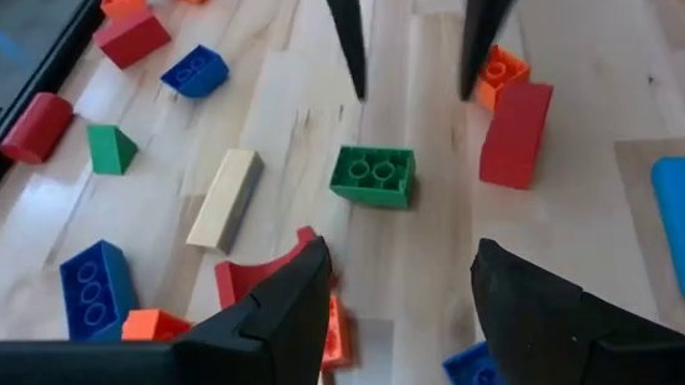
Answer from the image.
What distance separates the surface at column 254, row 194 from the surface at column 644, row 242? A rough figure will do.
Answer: Roughly 24 centimetres in a straight line.
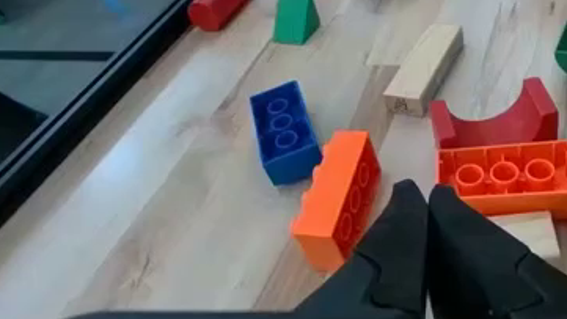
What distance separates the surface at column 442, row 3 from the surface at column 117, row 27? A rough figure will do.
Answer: Roughly 249 centimetres in a straight line.
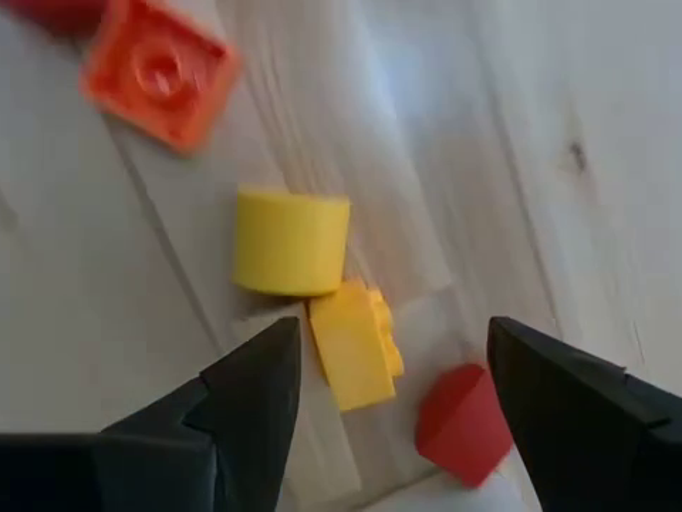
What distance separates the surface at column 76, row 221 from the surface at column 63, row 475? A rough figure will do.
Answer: Roughly 13 centimetres in a straight line.
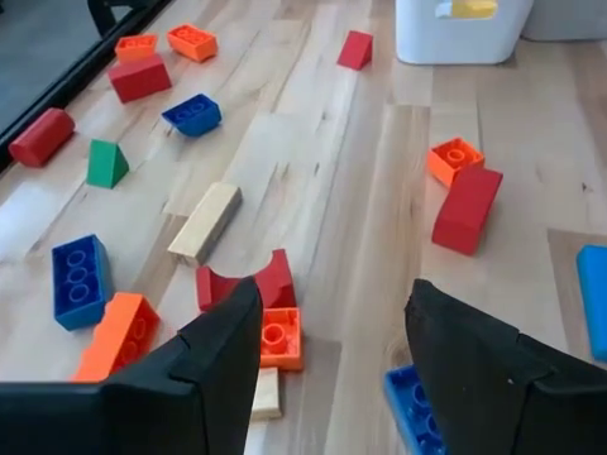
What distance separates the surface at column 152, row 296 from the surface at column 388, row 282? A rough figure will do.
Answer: Roughly 17 centimetres in a straight line.
